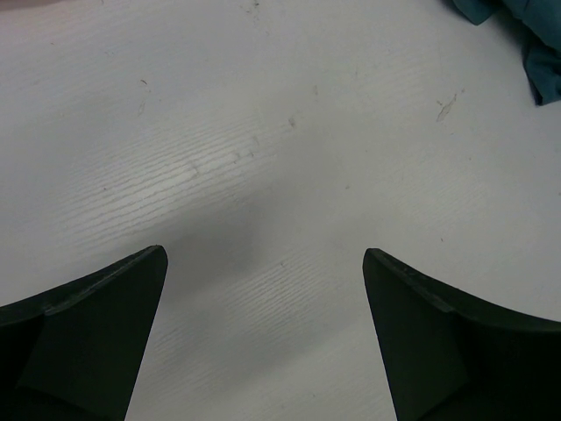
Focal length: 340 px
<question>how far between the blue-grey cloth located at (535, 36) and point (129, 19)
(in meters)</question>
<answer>0.328 meters</answer>
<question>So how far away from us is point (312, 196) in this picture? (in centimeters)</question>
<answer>24.9 centimeters</answer>
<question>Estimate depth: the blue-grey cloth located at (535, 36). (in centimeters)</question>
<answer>29.3 centimeters</answer>
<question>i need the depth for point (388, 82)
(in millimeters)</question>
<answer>262 millimeters</answer>
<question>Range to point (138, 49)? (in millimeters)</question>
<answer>219 millimeters</answer>
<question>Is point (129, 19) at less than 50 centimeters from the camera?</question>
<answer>yes</answer>
